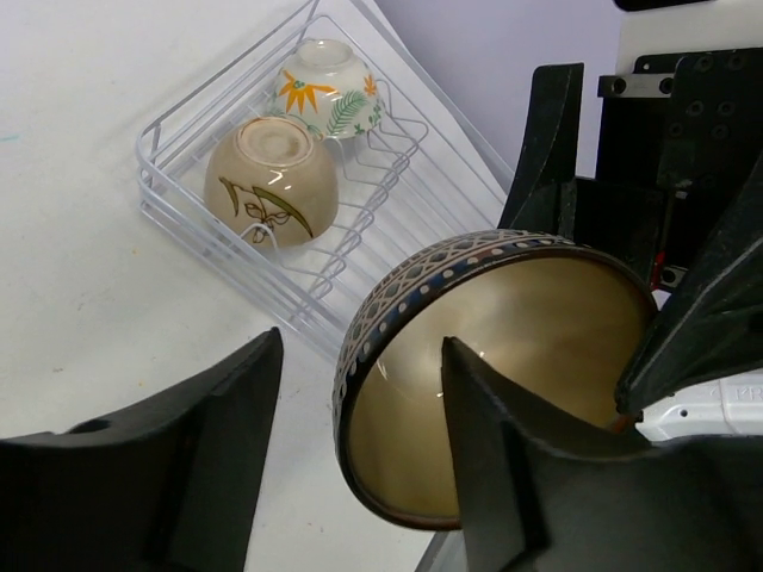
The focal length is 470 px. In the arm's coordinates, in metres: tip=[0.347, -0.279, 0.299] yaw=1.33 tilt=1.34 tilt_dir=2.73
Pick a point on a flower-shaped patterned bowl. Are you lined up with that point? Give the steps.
Flower-shaped patterned bowl: at (327, 89)
Spot straight below the gripper: (361, 344)
Offset right in the image ≈ 0.066 m (measured parallel to the ground, though from here the point appears left of the landing spot)
Offset up in the image ≈ 0.296 m
Image right, in the arm's axes = (cos(yaw), sin(yaw)) = (cos(1.33), sin(1.33)) = (0.238, 0.971)
Image up, in the arm's axes = (-sin(yaw), cos(yaw)) = (-0.971, 0.238)
Move = offset right × image right + offset up × image up = 0.066 × (0.238, 0.971) + 0.296 × (-0.971, 0.238) = (-0.272, 0.135) m
Goal = tip + move = (0.347, -0.279) + (-0.272, 0.135) = (0.075, -0.144) m
Distance to move = √((-0.272)² + 0.135²) = 0.304 m
Lined up (within 0.02 m)? 0.304 ≥ 0.02, so no
